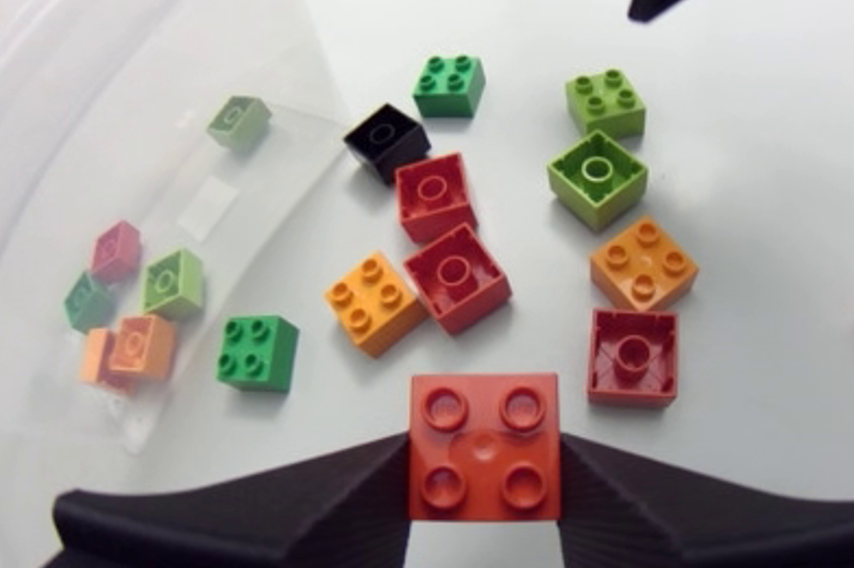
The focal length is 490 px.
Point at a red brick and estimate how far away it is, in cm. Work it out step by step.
Location: (486, 449)
Endpoints: (484, 375), (484, 521)
Size in pixels = 521 - 375 = 146 px
Physical size: about 3.1 cm
Distance from the camera = focal length * physical size / size in pixels = 490 * 3.1 / 146 = 10.4 cm
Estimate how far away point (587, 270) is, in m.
0.21
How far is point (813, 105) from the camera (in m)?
0.22
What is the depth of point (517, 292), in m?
0.21
